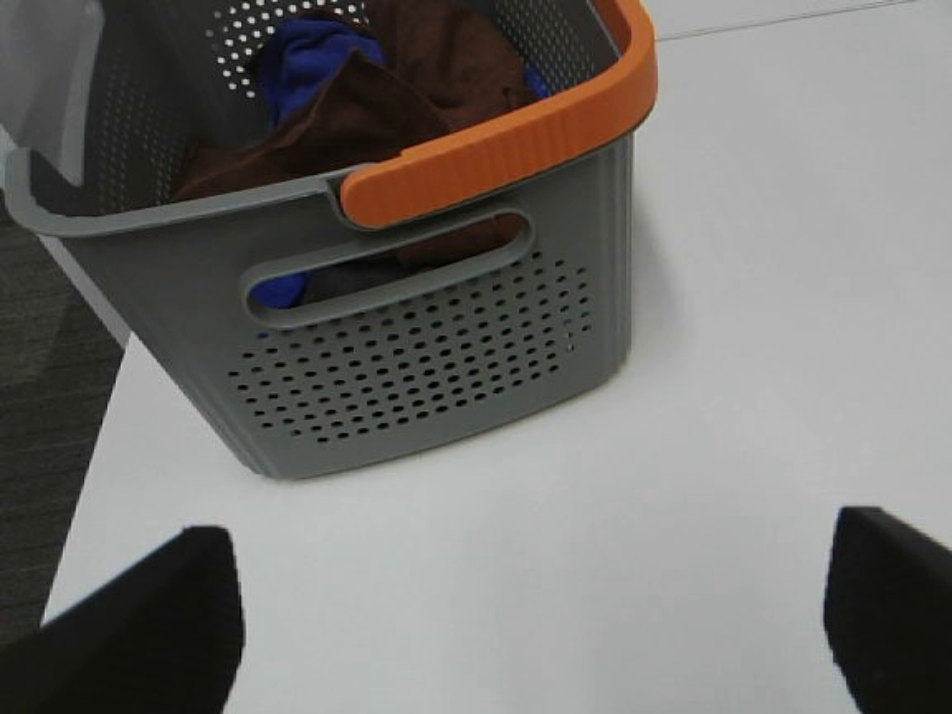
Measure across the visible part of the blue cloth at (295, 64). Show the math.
Actual size ≈ 8.2 cm
Edge pixels: (259, 86), (355, 30)
Size in the image = sqrt((355 - 259)^2 + (86 - 30)^2) = 111 px
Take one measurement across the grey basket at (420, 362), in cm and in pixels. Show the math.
Actual size ≈ 23.0 cm
Edge pixels: (63, 238), (627, 238)
Size in the image = 627 - 63 = 564 px
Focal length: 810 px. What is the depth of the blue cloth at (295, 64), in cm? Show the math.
Distance from the camera = focal length * actual size / size in the image = 810 * 8.2 / 111 = 59.8 cm
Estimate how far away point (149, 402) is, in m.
0.496
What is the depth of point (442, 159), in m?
0.296
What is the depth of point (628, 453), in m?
0.430
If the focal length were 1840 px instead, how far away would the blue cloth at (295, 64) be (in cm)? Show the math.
Distance from the camera = focal length * actual size / size in the image = 1840 * 8.2 / 111 = 135.9 cm
